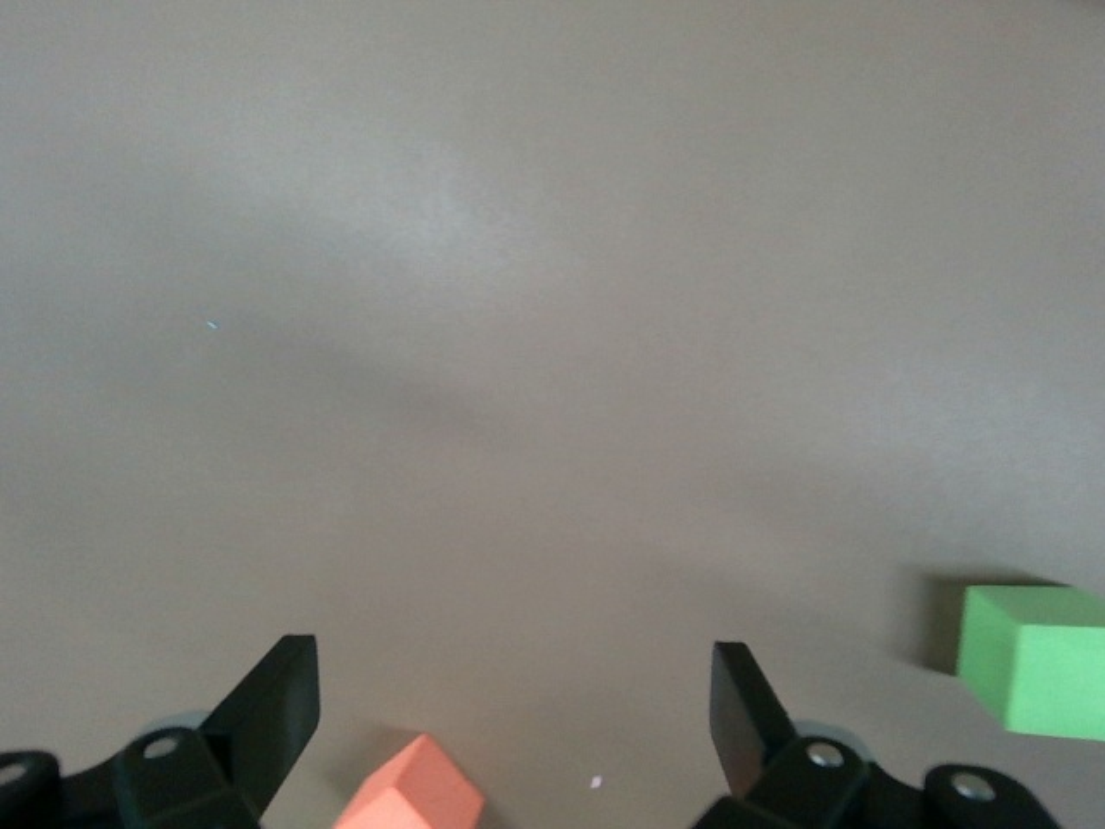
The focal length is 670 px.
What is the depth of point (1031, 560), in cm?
38.9
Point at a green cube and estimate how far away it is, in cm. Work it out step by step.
Location: (1035, 657)
Edges: (1029, 586), (1029, 734)
Apparent size = 734 - 586 = 148 px
True size ~ 8.1 cm
Depth = focal length * true size / apparent size = 670 * 8.1 / 148 = 36.7 cm
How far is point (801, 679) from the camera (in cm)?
41.7
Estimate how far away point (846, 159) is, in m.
0.383
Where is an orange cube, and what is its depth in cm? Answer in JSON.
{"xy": [411, 790], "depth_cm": 41.6}
